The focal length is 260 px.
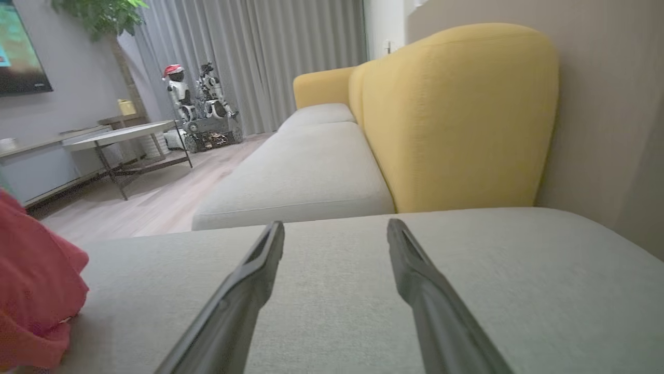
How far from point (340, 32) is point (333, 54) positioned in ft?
0.853

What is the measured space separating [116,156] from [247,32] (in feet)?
7.150

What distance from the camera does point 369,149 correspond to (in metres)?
1.040

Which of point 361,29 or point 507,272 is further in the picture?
point 361,29

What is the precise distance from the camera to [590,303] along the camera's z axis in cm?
25.6

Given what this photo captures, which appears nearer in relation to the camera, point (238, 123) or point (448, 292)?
point (448, 292)

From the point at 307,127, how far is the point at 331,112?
0.626 m

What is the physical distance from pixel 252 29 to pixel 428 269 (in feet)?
13.258

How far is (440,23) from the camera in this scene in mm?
1041

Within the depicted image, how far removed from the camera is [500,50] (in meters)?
0.455

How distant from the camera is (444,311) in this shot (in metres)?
0.068

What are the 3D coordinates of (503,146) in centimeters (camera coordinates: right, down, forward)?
(35.2, -12.8, 51.9)

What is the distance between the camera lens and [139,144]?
9.887 feet

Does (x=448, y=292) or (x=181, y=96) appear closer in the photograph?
(x=448, y=292)

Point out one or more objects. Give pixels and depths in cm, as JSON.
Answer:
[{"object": "low table", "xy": [124, 134], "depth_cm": 179.5}, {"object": "yellow backrest", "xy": [457, 115], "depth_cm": 49.8}]

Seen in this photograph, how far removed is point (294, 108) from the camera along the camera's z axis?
364.4cm

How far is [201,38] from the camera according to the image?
3272 mm

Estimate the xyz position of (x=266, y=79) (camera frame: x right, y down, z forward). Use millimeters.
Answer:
(-898, -1759, 3479)
